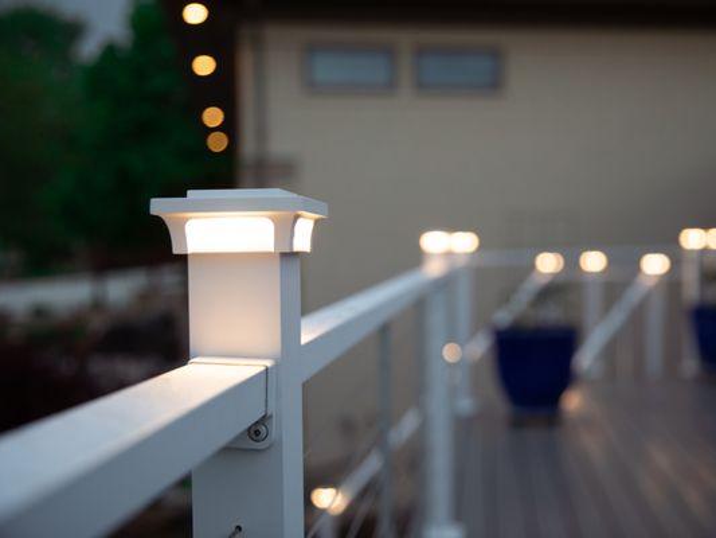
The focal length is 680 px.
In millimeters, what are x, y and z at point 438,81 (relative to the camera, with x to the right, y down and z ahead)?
(788, -1831, 6650)

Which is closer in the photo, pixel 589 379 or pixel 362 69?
pixel 589 379

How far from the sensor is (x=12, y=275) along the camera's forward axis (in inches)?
702

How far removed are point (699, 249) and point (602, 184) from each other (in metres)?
2.15

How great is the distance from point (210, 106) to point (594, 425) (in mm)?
2624

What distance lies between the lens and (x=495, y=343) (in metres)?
3.55

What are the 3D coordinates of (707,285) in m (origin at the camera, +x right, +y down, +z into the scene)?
(2.43, 0.12, 4.71)

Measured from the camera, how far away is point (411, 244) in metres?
6.62

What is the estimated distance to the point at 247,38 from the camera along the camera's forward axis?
6.37 m

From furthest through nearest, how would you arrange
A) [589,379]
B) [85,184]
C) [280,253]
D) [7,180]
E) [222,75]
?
[7,180], [85,184], [589,379], [222,75], [280,253]

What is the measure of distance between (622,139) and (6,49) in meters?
15.2

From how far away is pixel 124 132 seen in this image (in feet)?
41.0

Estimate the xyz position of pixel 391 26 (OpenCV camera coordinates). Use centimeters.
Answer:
(32, -229, 643)

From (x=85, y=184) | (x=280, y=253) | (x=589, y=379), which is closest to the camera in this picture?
(x=280, y=253)

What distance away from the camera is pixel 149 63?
12731 millimetres

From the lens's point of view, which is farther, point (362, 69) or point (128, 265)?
point (128, 265)

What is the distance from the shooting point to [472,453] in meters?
3.05

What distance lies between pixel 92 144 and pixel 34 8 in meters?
9.67

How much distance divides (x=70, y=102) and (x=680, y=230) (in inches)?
533

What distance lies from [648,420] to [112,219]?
34.8 ft

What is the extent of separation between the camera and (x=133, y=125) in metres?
12.5

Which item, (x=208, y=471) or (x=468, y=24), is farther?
(x=468, y=24)

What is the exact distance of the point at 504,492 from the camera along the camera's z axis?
260 centimetres
